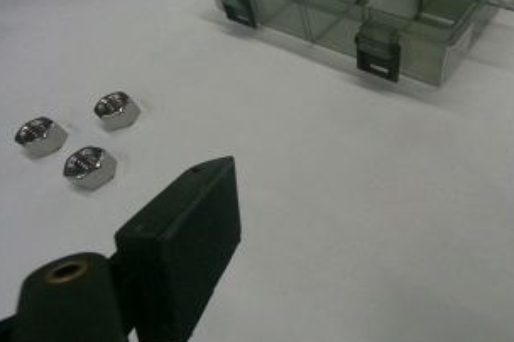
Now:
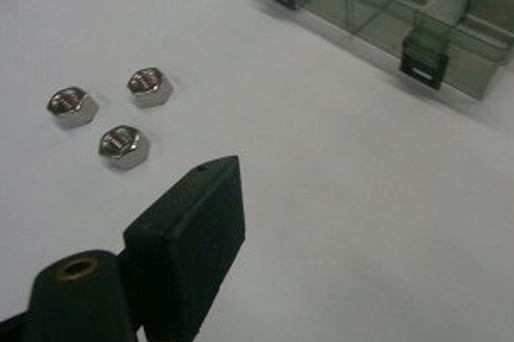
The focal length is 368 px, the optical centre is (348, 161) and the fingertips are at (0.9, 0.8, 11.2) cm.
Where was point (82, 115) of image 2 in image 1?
[49, 143]
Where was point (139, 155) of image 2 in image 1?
[106, 174]
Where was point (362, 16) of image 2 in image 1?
[319, 23]
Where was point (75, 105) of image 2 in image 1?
[42, 134]
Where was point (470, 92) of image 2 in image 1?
[428, 80]
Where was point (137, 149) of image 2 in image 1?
[103, 168]
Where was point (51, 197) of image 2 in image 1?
[16, 223]
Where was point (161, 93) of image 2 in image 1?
[127, 115]
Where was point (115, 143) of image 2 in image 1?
[81, 164]
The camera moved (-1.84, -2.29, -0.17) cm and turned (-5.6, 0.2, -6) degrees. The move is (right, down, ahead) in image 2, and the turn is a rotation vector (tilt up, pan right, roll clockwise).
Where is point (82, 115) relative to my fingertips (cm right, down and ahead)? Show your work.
Same point in image 1: (49, 143)
Lens distortion: small
With the camera's turn undone = (49, 143) rotated by (5.6, -0.2, 6) degrees = (48, 75)
Shift in y = 75 - 115 = -40 px
Pixels from centre = 75 - 161 = -86 px
Depth = (focal length * move down - pixels from centre * move ahead) / shift = (368 * (-2.29) - (-86) * (-0.17)) / (-40) = (-842.72 - 14.62) / (-40) = -857.34 / (-40) = 21.4 cm
Right of the camera ≈ -15.7 cm
Down from the camera ≈ -2.7 cm
From the fingertips = (right, down, depth) - fingertips = (-15.7, -2.7, 21.4) - (0.9, 0.8, 11.2) = (-16.6, -3.5, 10.2) cm
Between the fingers? no
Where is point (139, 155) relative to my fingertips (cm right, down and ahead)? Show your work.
Same point in image 1: (106, 174)
Lens distortion: small
With the camera's turn undone = (106, 174) rotated by (5.6, -0.2, 6) degrees = (105, 112)
Shift in y = 112 - 155 = -43 px
Pixels from centre = 112 - 161 = -49 px
Depth = (focal length * move down - pixels from centre * move ahead) / shift = (368 * (-2.29) - (-49) * (-0.17)) / (-43) = (-842.72 - 8.33) / (-43) = -851.05 / (-43) = 19.8 cm
Right of the camera = (x - centre x) * depth / focal length = (139 - 348) * 19.8 / 368 = -11.2 cm
Down from the camera = (y - centre y) * depth / focal length = (155 - 161) * 19.8 / 368 = -0.3 cm
From the fingertips = (right, down, depth) - fingertips = (-11.2, -0.3, 19.8) - (0.9, 0.8, 11.2) = (-12.1, -1.1, 8.6) cm
Between the fingers? no
